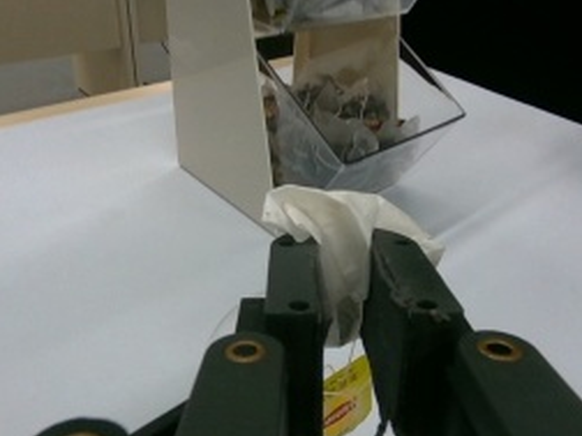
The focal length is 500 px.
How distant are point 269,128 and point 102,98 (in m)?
0.33

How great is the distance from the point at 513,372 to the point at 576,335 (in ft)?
0.88

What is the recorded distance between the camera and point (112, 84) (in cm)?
192.1

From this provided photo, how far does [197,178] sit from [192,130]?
4.1 cm

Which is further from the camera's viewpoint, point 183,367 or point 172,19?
point 172,19

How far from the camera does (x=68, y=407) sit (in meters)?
0.23

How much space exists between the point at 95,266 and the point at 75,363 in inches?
2.94

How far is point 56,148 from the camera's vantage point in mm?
429

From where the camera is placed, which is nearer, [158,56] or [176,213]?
[176,213]

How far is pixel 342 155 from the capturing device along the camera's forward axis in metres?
0.30

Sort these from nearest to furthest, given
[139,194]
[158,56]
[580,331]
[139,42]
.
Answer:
[580,331] → [139,194] → [139,42] → [158,56]

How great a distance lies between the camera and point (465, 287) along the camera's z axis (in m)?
0.32

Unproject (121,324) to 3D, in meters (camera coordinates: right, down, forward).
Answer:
(-0.093, 0.058, 0.274)

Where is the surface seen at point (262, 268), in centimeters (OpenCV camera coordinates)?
(-1.8, 3.3, 32.0)

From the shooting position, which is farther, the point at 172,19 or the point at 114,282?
the point at 172,19

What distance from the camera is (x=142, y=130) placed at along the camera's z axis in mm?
469

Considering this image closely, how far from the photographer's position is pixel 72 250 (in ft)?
1.06

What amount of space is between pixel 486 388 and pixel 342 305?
4.7cm

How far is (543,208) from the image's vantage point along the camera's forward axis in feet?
1.32

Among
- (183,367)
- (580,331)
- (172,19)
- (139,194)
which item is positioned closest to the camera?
(183,367)

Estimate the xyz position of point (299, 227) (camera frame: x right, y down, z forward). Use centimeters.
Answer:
(0.2, 0.2, 10.8)

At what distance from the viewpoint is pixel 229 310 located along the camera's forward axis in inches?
11.24

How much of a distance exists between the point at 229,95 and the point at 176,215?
0.09 m
